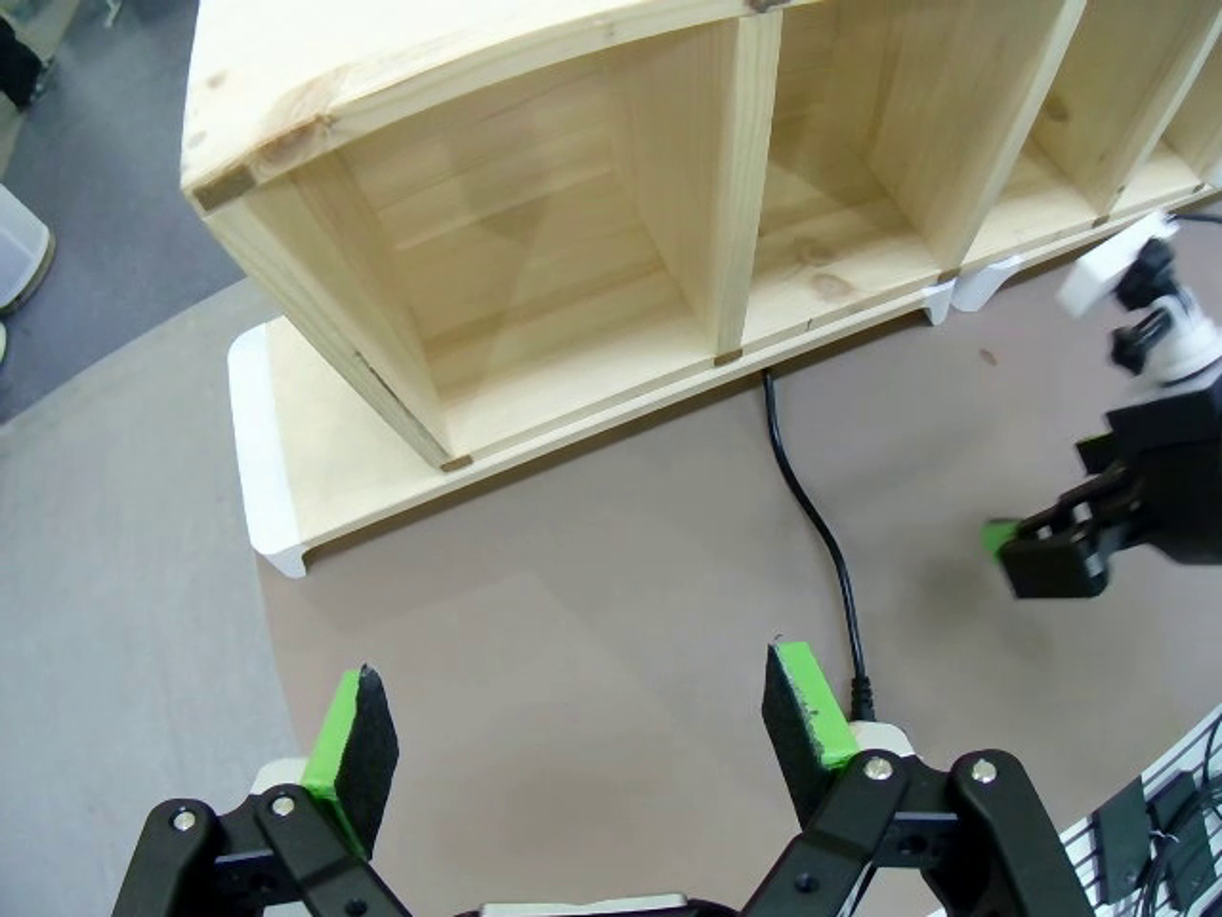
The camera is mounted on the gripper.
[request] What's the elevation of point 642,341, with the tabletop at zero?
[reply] 67 mm
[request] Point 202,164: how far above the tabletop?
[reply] 341 mm
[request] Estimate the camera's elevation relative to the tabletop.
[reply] 468 mm
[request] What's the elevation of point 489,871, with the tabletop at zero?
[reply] 0 mm
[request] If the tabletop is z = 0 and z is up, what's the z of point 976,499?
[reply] 0 mm
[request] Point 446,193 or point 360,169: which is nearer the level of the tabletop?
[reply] point 446,193
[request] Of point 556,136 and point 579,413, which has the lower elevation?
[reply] point 579,413
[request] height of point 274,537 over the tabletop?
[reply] 50 mm
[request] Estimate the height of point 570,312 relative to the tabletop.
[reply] 69 mm
